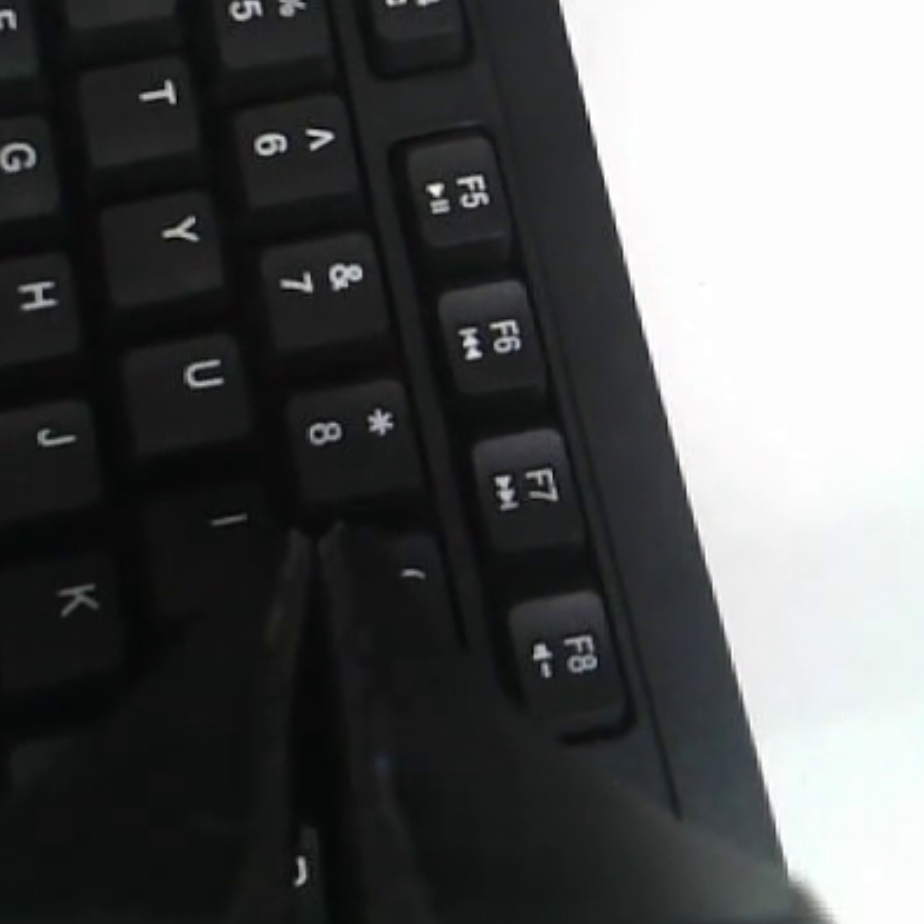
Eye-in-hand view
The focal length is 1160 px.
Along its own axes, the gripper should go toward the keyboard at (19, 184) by 3.6 centimeters left and 4.1 centimeters up.
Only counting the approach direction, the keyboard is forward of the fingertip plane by 4.6 centimeters.
